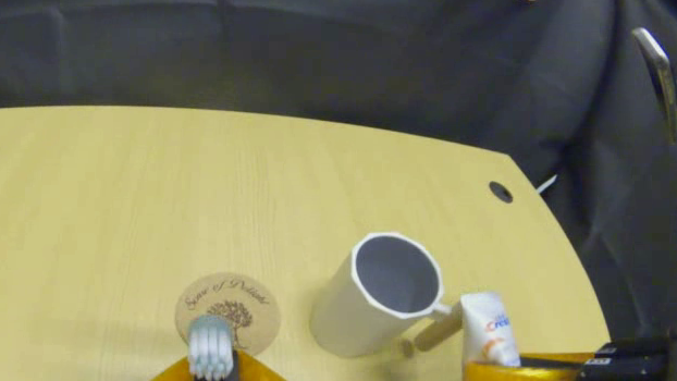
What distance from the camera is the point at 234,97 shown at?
544 millimetres

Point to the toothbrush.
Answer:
(210, 346)

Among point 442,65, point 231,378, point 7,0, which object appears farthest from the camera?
point 442,65

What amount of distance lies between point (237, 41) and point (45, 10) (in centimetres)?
32.4

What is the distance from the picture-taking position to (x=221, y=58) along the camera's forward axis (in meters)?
0.491

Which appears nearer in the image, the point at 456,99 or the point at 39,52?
the point at 39,52

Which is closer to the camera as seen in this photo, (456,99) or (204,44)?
(204,44)

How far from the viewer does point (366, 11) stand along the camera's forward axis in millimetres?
492

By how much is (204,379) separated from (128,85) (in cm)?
54.8

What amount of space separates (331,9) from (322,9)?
0.045 ft

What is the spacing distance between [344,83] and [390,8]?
0.571 feet

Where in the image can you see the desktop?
(32, 250)

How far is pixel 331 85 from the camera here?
58.1cm

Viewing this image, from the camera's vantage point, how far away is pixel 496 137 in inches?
29.54

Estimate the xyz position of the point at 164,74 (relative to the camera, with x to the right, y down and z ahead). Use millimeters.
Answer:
(-262, -220, 481)

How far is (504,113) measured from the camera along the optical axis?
71.1 cm

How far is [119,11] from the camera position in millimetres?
383

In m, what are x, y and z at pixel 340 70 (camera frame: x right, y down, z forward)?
(0.015, -0.229, 0.566)

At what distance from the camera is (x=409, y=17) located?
514 mm
